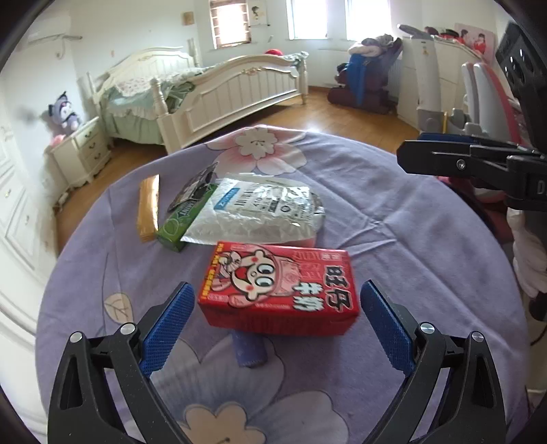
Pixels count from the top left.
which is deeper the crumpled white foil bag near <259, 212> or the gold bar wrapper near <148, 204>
The gold bar wrapper.
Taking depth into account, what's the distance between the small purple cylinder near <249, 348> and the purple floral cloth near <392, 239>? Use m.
Approx. 0.152 m.
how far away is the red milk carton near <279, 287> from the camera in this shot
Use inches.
Approx. 4.4 in.
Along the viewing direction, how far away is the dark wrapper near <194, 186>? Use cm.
Approx. 22.3 cm.
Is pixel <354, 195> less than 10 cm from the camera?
No.
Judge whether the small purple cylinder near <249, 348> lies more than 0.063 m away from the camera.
Yes.
